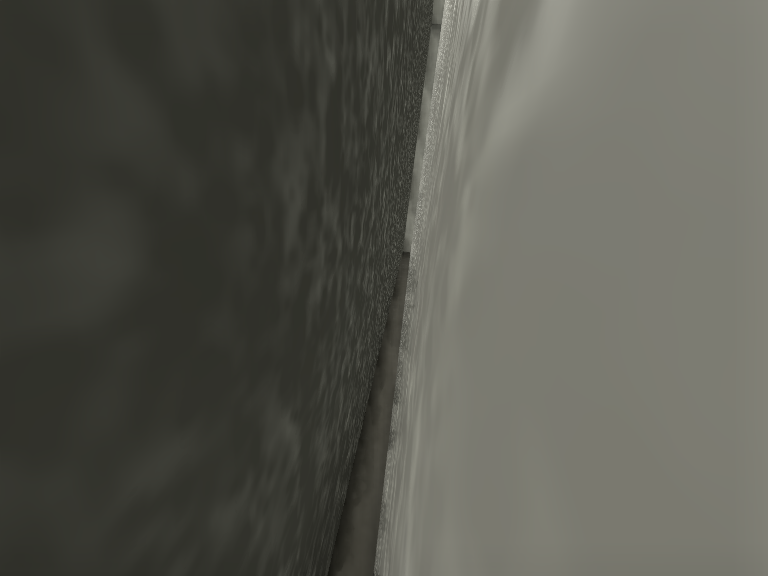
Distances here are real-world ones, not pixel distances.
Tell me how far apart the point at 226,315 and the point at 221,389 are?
0.136ft

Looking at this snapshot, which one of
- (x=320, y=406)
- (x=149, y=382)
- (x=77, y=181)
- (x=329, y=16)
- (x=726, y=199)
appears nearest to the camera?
(x=726, y=199)

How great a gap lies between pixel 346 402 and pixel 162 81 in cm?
63.2

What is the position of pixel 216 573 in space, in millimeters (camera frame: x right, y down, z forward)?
(-104, 177, 184)

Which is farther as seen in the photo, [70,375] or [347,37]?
[347,37]

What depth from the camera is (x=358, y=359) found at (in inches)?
29.82

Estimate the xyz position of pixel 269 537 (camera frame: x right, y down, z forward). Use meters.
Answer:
(-0.105, 0.228, 0.271)

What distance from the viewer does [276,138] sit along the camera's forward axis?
0.185m

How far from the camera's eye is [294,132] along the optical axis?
8.26 inches

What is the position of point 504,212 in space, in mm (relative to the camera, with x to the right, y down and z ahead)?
(25, -16, 62)

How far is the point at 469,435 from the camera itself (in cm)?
6.6

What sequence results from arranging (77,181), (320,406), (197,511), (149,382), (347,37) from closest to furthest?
1. (77,181)
2. (149,382)
3. (197,511)
4. (347,37)
5. (320,406)

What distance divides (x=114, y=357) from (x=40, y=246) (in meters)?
0.041

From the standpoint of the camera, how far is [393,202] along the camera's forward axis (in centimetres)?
122.6

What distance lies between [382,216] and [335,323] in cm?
51.8

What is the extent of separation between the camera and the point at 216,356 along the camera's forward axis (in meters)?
0.154

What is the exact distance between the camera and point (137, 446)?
0.367ft

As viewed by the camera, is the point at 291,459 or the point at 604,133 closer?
the point at 604,133

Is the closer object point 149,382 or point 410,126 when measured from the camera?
point 149,382

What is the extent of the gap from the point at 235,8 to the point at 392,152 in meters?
0.836

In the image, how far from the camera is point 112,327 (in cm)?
9.6

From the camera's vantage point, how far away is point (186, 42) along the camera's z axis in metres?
0.109

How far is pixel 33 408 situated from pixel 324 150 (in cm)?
26.0
